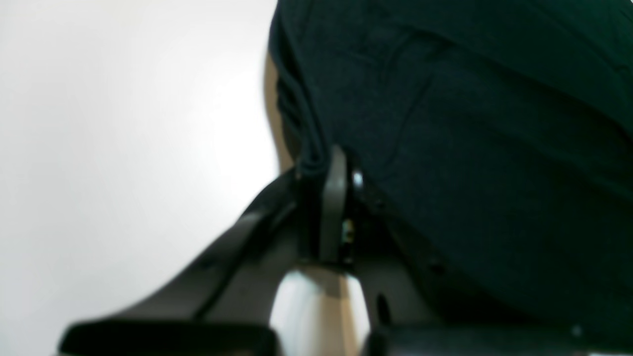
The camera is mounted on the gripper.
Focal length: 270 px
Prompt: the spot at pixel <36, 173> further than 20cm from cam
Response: no

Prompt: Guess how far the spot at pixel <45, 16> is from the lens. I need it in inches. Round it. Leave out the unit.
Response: 5

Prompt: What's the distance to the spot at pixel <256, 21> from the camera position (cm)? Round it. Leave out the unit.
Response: 14

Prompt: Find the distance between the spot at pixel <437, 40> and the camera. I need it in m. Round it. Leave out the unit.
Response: 0.17

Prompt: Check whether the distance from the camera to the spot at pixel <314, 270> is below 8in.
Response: yes

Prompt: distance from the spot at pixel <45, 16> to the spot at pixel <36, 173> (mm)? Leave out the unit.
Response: 75

